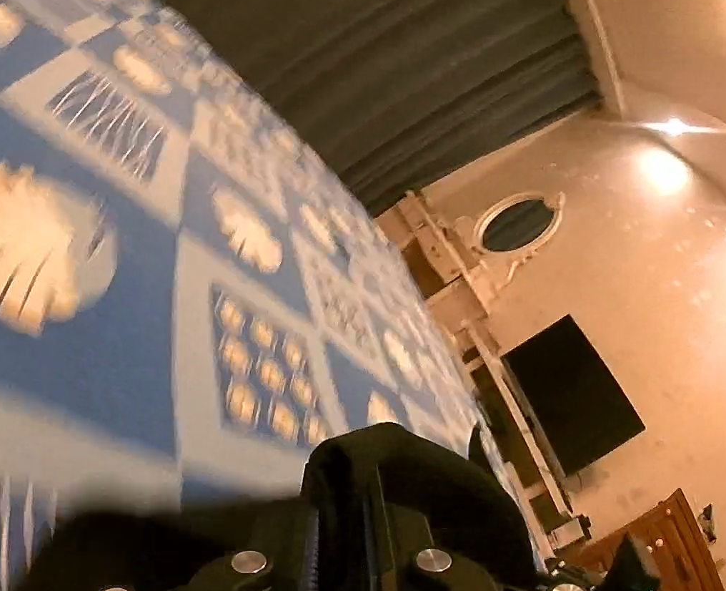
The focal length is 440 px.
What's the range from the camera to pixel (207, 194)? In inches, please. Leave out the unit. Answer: 19.5
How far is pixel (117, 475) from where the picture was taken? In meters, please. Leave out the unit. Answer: 0.177
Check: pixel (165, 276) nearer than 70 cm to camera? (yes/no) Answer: Yes
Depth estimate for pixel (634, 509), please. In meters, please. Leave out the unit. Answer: 1.749
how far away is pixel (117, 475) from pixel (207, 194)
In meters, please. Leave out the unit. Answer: 0.387
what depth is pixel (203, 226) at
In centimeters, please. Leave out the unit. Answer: 43.4
